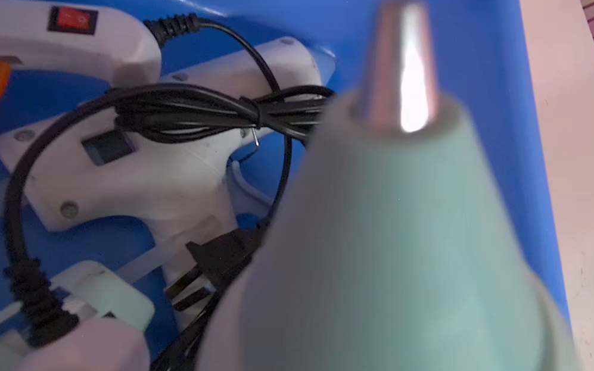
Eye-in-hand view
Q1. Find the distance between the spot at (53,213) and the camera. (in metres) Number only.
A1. 0.174

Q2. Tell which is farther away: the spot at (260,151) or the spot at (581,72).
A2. spot at (581,72)

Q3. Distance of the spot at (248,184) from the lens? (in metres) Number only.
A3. 0.220

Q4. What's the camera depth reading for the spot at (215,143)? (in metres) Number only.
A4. 0.200

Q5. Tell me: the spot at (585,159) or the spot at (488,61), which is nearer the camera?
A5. spot at (488,61)

